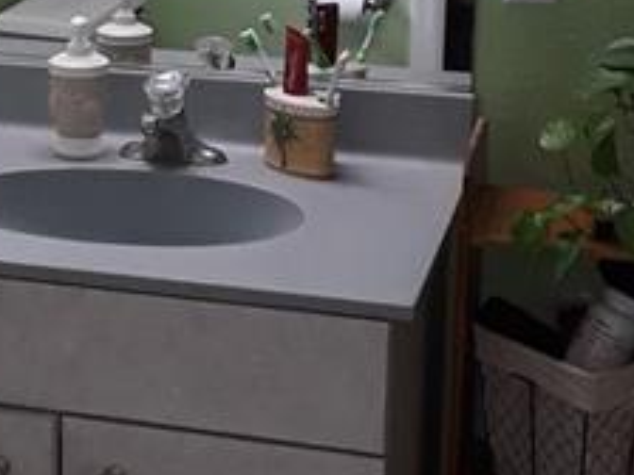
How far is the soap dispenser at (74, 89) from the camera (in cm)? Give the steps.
Opposite edges: (78, 22), (78, 158)
Physical size ≈ 18.7 cm
Size in the image = 158 − 22 = 136 px
Focal length ≈ 1760 px
Depth = focal length × physical size ÷ size in the image = 1760 × 18.7 ÷ 136 = 242.0 cm
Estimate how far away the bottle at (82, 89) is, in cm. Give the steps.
Opposite edges: (78, 21), (78, 158)
Physical size ≈ 18.8 cm
Size in the image = 158 − 21 = 137 px
Depth = focal length × physical size ÷ size in the image = 1760 × 18.8 ÷ 137 = 241.5 cm
